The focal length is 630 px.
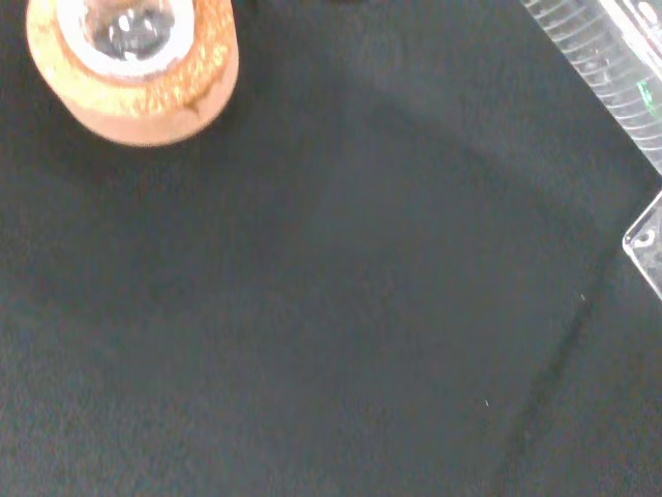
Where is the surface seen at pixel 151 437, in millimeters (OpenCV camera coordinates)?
(-70, 73, 246)

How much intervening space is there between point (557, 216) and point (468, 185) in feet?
0.136

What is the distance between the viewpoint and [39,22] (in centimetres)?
23.7

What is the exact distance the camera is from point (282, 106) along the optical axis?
276mm

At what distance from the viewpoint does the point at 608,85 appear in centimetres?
27.8

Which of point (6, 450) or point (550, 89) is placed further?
point (550, 89)

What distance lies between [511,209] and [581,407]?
8.8cm

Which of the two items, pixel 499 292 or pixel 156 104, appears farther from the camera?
pixel 499 292

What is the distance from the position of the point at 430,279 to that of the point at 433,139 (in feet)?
0.206

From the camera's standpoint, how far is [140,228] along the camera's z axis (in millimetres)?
261

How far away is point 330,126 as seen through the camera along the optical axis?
10.90 inches

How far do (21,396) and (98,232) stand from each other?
0.227 feet

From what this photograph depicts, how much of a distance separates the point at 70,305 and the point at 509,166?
0.636 ft

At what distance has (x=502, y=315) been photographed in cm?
26.9

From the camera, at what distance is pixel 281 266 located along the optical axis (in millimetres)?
264

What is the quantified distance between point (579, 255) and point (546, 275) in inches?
0.71

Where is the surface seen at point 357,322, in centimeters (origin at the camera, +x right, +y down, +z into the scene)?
(1.0, 3.0, 26.2)

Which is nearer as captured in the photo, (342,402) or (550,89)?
(342,402)

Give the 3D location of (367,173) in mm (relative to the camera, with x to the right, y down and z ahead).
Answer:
(15, -33, 275)

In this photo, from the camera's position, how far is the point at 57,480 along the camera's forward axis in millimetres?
240

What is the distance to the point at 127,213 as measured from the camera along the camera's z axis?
0.261 metres
